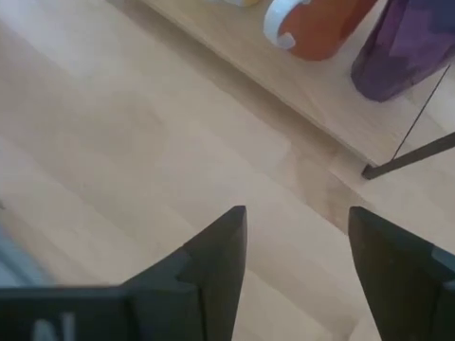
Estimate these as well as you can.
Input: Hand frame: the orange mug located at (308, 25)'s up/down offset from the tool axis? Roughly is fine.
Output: Up by 8 cm.
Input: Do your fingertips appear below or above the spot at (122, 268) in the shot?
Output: Above.
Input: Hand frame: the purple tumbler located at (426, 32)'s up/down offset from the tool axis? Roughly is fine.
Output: Up by 7 cm.
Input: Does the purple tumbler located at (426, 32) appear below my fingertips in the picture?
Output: No.
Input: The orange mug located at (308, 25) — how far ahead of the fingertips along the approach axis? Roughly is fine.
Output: 21 cm.
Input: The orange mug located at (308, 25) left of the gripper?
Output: No.
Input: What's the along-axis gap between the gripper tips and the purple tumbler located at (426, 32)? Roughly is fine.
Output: 16 cm.
